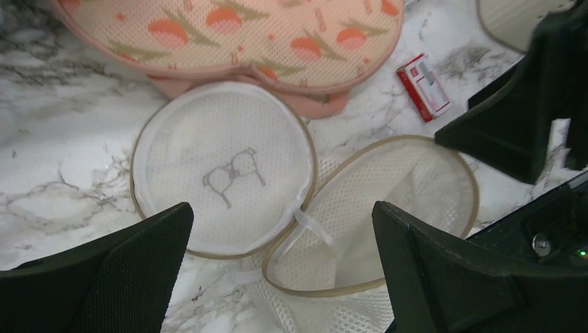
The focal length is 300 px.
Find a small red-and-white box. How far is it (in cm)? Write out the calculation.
Position in the image: (415, 73)
Edges: (409, 61), (440, 115)
Size in the image = sqrt((440 - 409)^2 + (115 - 61)^2) = 62 px
Actual size: about 7.0 cm
Depth = focal length * actual size / size in the image = 300 * 7.0 / 62 = 33.9 cm
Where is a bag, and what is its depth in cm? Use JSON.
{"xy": [303, 48], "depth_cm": 27.5}
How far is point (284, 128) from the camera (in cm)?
28.5
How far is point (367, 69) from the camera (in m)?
0.285
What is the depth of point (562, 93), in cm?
16.1
